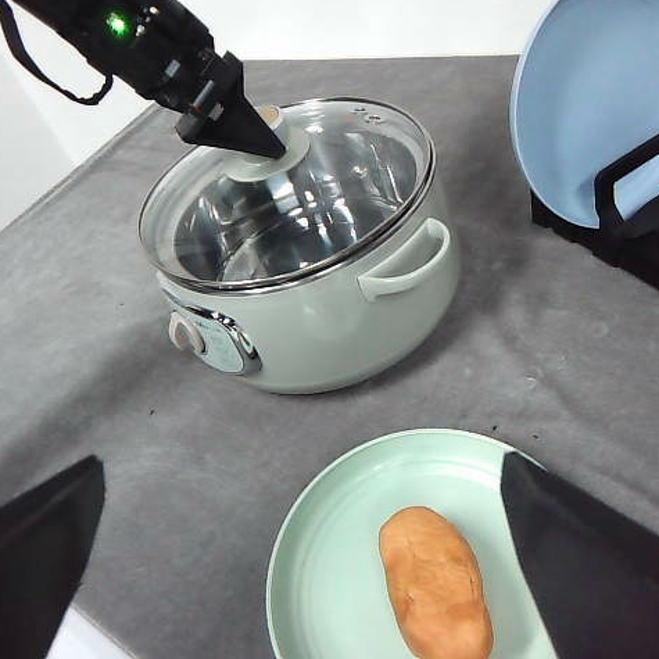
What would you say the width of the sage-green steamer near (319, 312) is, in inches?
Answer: 8.5 inches
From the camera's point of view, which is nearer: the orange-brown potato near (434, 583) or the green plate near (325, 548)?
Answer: the orange-brown potato
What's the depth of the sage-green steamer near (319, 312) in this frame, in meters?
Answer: 0.435 meters
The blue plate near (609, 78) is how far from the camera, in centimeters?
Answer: 50.9 centimeters
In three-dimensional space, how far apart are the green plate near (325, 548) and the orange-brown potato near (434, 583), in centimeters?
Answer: 9.9 centimeters
